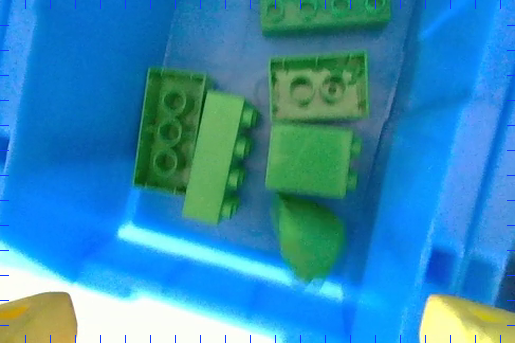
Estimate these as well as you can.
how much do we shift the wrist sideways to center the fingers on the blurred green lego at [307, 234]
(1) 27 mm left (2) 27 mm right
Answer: 2
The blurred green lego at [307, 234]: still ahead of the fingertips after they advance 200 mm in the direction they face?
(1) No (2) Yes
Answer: 1
